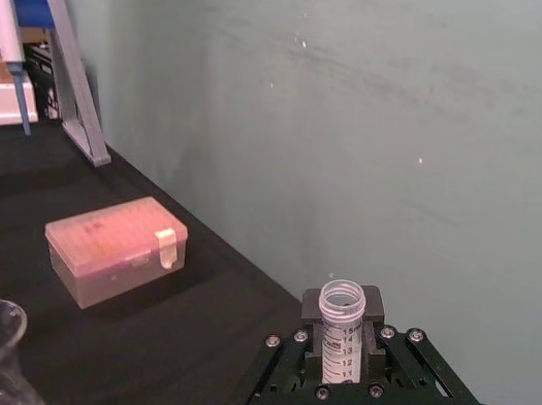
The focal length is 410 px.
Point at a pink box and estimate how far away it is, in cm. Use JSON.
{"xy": [107, 250], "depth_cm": 39.5}
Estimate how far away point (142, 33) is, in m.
1.205
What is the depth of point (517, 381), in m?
0.676
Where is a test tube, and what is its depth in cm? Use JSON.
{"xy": [341, 296], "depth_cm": 15.2}
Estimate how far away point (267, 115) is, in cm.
92.9
